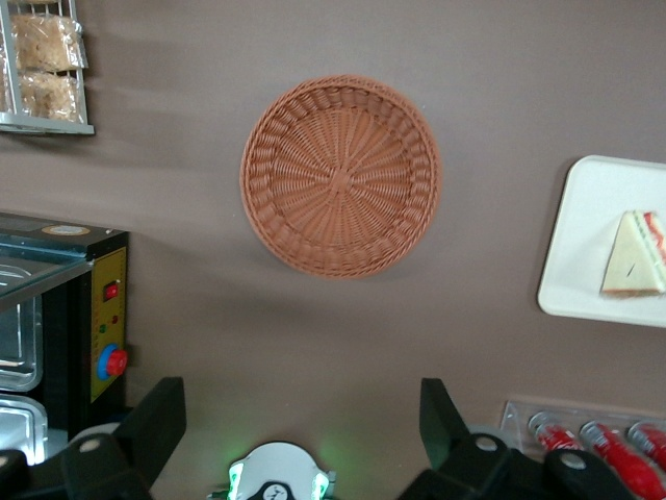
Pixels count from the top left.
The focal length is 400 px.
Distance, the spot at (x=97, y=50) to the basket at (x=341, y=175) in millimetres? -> 411 mm.
